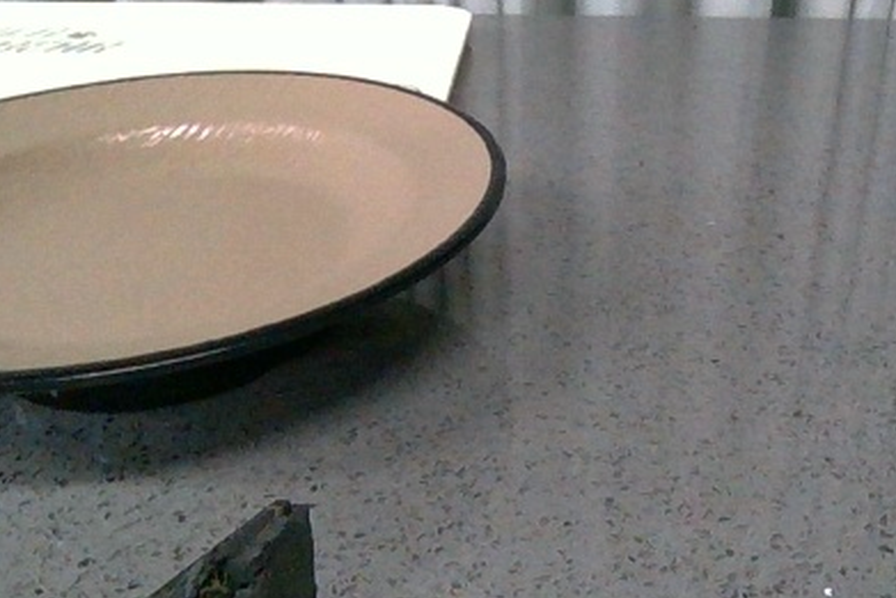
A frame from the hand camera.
Q: Is the gap between the fingertips and the plate at (138, 227) smaller than 5.4 inches?
1. No 2. Yes
A: 1. No
